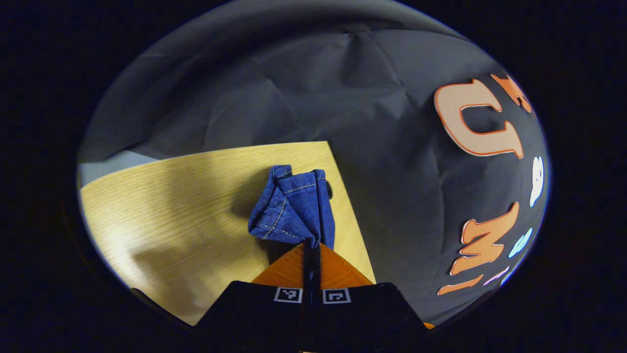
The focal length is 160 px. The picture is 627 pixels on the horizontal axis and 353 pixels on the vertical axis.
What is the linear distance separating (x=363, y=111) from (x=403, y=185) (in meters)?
0.28

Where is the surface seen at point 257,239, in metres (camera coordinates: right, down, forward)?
(-0.070, 0.084, 0.179)

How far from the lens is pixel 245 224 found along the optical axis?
0.558ft

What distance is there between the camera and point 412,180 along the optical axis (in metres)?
0.41

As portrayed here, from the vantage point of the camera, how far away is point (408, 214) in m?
0.44

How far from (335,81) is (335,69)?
0.152 ft

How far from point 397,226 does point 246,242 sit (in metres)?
0.50

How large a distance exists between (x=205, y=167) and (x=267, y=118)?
42.6 cm

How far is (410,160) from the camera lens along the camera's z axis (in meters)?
0.40

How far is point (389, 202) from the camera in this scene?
0.47 m

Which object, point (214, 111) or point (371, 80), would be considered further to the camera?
point (214, 111)

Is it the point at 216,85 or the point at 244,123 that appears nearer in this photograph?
the point at 216,85

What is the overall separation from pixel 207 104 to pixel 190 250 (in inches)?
22.56

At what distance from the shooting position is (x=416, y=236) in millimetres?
446

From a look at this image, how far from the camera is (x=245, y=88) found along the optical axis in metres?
0.41

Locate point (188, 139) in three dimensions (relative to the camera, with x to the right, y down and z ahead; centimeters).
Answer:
(-56.0, -21.1, 52.0)

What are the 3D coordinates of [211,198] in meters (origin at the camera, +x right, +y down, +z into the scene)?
(-0.109, 0.021, 0.142)

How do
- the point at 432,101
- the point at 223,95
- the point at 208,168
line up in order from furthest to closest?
the point at 223,95 > the point at 432,101 > the point at 208,168

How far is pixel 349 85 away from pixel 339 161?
0.29 m

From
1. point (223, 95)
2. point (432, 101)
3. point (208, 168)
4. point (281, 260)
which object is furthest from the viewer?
point (223, 95)

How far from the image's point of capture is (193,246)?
0.348 feet

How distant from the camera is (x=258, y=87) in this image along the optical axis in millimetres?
412

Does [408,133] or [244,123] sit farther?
[244,123]
